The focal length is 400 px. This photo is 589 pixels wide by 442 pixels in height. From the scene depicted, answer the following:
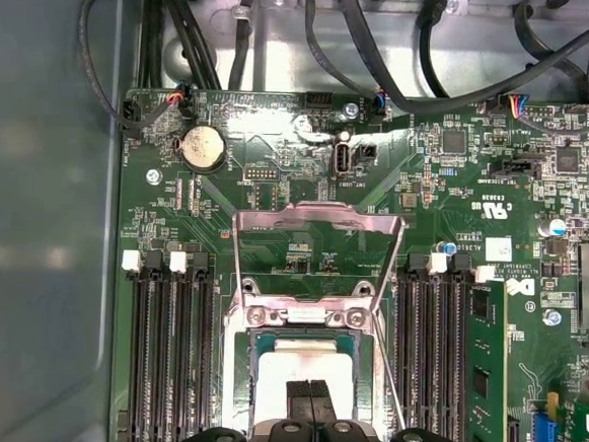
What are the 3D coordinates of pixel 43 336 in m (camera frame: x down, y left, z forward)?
(0.039, 0.085, 0.132)

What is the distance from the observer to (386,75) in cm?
16.2

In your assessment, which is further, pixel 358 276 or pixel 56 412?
pixel 358 276

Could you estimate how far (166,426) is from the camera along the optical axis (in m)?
0.181

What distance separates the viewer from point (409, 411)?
187 mm

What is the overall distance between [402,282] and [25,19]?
0.175 m

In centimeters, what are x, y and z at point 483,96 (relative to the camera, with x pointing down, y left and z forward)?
(-5.9, -9.0, 19.4)

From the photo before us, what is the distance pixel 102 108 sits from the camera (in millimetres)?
176

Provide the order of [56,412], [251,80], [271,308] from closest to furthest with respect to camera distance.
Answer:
[56,412]
[271,308]
[251,80]

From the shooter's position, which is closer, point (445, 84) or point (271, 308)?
point (271, 308)

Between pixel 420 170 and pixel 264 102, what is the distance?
0.274 feet

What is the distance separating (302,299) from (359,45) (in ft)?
0.362

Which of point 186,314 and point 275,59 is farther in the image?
point 275,59

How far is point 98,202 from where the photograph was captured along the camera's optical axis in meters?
0.174

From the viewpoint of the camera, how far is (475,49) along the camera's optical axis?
22.0cm

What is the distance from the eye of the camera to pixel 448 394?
187mm

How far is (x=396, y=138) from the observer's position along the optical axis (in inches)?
7.88

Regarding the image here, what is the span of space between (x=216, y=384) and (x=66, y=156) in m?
0.117

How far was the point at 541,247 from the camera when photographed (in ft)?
0.653

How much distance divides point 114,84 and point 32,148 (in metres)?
0.073

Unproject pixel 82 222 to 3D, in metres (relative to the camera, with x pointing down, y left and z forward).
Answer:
(0.001, 0.086, 0.160)

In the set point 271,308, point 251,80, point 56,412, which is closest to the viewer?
point 56,412

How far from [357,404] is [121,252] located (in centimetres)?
13.2
